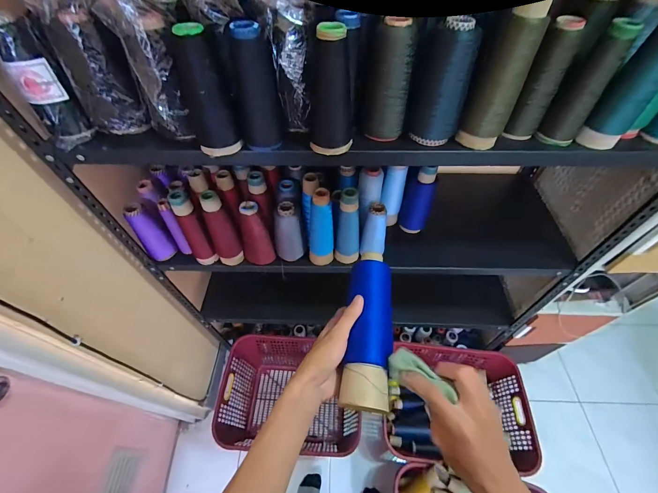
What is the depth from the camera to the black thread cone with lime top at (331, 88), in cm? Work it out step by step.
Edges: (331, 21), (331, 155)
Physical span across the line of sight: about 20.9 cm
Apparent span = 155 - 21 = 134 px
Focal length: about 300 px
Distance = focal length * physical span / apparent span = 300 * 20.9 / 134 = 46.8 cm
